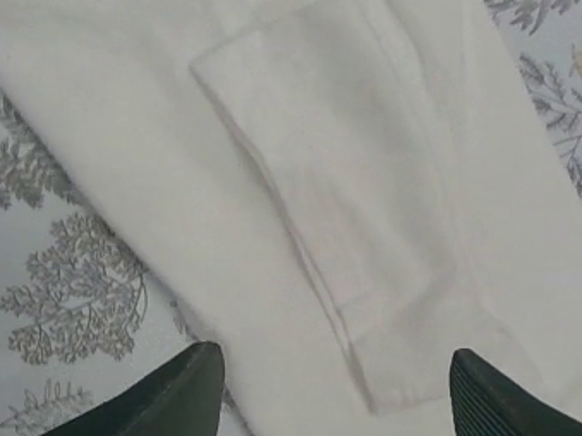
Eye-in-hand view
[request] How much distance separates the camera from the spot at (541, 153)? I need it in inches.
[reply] 15in
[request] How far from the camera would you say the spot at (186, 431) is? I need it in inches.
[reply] 5in
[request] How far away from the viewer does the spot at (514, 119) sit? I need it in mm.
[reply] 367mm
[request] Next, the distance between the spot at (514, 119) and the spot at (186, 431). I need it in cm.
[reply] 30cm
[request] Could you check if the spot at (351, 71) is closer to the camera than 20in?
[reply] yes
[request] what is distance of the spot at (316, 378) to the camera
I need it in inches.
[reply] 12in
